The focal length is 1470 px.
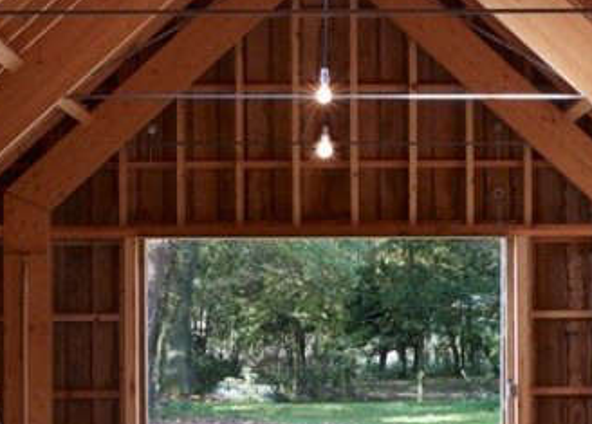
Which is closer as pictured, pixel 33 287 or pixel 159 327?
pixel 33 287

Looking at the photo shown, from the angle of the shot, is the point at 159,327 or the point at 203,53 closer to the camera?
the point at 203,53

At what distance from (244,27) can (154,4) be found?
2.37 metres

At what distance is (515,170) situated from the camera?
459 inches

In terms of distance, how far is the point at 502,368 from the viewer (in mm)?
11707

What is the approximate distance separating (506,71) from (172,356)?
14063 millimetres

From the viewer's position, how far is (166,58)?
36.2 ft

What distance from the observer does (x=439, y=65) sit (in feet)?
38.2

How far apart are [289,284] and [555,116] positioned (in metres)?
14.2

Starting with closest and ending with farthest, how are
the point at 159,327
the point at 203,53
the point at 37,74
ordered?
the point at 37,74, the point at 203,53, the point at 159,327

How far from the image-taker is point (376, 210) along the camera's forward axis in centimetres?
1170

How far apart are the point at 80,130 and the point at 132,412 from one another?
7.39 feet

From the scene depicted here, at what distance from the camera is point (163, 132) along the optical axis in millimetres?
11660

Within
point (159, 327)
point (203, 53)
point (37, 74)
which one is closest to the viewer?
point (37, 74)

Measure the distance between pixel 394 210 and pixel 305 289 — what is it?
1339 cm

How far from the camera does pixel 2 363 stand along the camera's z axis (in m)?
11.7

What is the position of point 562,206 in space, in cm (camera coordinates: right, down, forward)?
(211, -4, 1163)

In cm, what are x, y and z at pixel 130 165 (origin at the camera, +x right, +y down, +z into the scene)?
(-130, -37, 1162)

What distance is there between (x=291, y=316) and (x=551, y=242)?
43.6 ft

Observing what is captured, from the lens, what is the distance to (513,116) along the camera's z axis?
11.2 m

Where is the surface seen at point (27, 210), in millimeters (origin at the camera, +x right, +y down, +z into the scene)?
(-2059, -14, 11346)

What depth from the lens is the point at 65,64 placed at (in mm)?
8790
